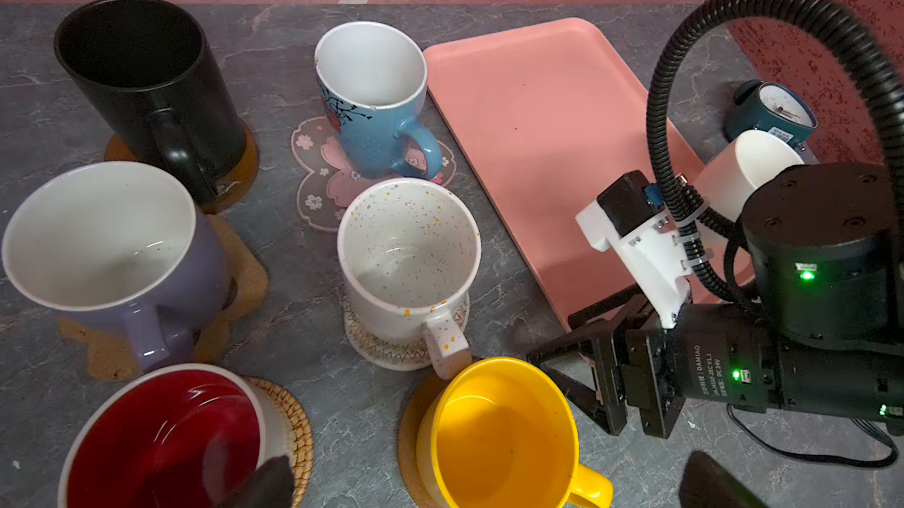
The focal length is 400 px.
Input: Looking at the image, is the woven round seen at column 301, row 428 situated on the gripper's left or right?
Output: left
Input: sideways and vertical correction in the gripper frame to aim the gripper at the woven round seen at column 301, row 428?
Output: 5.1 inches left / 5.6 inches down
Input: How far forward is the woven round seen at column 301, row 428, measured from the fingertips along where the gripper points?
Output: approx. 5.4 inches
